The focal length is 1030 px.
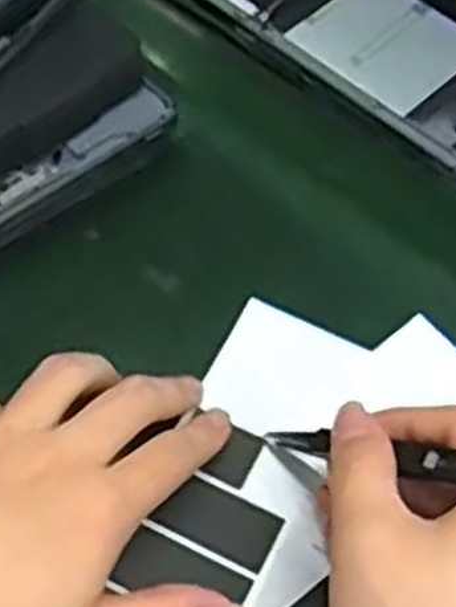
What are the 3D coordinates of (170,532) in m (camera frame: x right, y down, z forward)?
(-0.021, 0.082, 0.364)

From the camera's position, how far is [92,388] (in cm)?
35.6

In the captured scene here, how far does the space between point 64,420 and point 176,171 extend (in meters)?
0.148

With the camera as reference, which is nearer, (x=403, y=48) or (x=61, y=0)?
(x=61, y=0)

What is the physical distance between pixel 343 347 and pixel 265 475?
0.067 metres

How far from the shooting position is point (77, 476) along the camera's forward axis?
12.93 inches

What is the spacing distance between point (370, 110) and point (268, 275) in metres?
0.110

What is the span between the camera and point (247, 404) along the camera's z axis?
0.405 meters

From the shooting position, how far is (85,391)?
354 mm

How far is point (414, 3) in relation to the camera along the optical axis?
54.2 cm

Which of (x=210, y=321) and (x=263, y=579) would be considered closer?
(x=263, y=579)

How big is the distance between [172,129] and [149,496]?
0.586 ft

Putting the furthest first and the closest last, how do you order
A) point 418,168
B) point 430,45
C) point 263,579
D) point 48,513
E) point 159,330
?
point 430,45 > point 418,168 > point 159,330 > point 263,579 > point 48,513

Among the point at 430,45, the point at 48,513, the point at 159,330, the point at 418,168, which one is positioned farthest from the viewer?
the point at 430,45

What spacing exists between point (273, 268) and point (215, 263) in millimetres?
25

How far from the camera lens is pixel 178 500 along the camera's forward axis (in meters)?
0.373

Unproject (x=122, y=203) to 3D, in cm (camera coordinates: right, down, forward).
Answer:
(-4.6, -4.3, 44.9)

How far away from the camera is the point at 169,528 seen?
0.365 metres

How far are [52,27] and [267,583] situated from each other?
0.244 metres

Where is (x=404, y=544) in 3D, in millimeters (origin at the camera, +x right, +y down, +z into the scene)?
(49, 66, 283)

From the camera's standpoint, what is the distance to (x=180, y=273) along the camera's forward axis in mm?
436

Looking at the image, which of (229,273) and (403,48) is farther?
(403,48)

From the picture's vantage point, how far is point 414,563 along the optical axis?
0.914 feet
